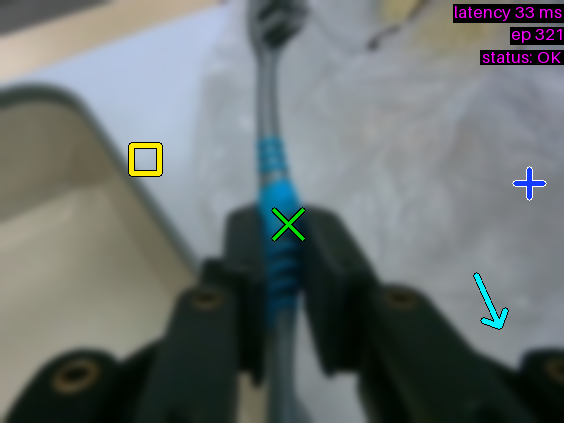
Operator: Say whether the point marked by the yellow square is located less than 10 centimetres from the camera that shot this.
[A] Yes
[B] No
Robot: B
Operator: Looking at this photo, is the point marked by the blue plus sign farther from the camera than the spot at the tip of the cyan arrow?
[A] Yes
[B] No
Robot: A
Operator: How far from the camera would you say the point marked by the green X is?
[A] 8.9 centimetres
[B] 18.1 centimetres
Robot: A
